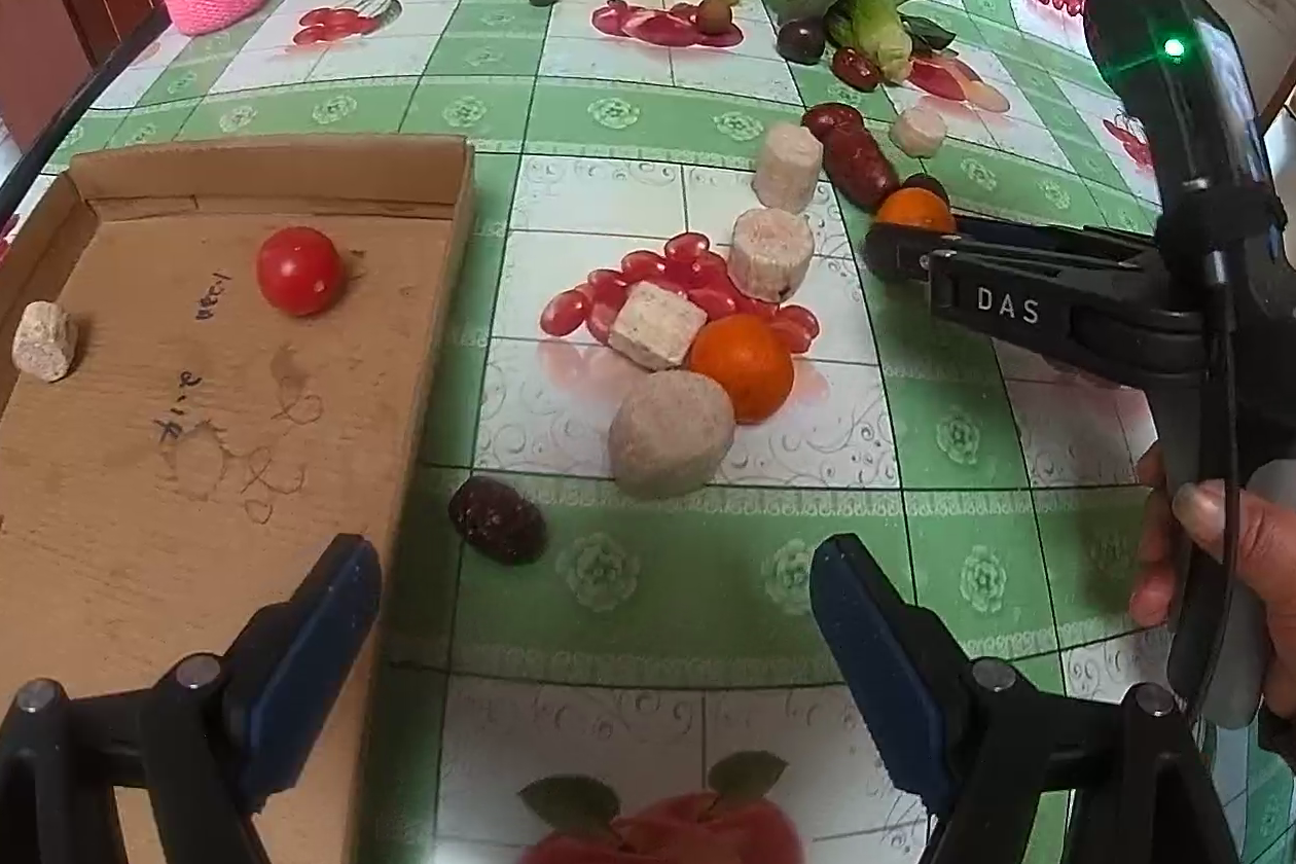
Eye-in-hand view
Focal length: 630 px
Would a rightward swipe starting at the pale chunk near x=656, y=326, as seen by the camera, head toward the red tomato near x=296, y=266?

No.

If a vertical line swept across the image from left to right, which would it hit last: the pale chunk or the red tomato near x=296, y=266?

The pale chunk.

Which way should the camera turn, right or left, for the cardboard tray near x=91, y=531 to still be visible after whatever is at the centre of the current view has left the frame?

Left.

